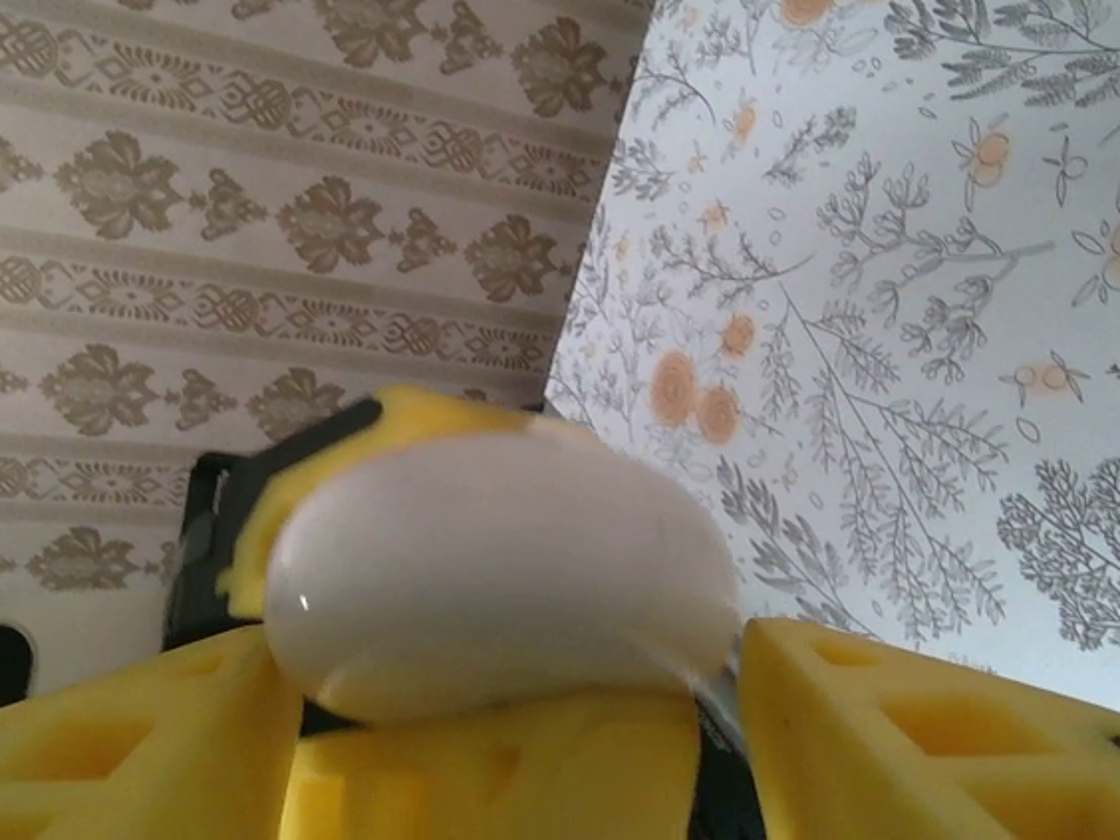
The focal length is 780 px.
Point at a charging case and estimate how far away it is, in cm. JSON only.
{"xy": [505, 572], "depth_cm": 6.5}
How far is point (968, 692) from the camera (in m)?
0.071
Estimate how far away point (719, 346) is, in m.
0.378
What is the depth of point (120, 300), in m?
0.516
